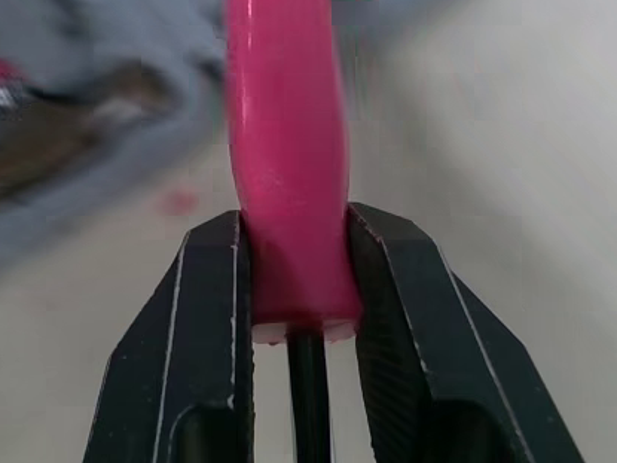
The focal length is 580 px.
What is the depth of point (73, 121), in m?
0.155
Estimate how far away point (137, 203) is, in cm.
15.6
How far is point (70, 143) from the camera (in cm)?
15.2
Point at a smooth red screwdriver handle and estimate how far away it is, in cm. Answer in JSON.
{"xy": [284, 84], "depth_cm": 9.8}
